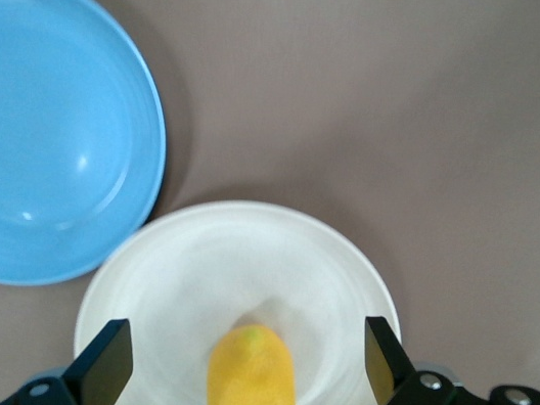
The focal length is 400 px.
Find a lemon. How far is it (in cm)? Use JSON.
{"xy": [250, 383], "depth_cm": 22.9}
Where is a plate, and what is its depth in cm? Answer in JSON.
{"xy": [54, 127], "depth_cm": 25.9}
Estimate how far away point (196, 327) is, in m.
0.28
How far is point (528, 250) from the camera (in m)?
0.29
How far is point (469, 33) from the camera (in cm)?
26.3
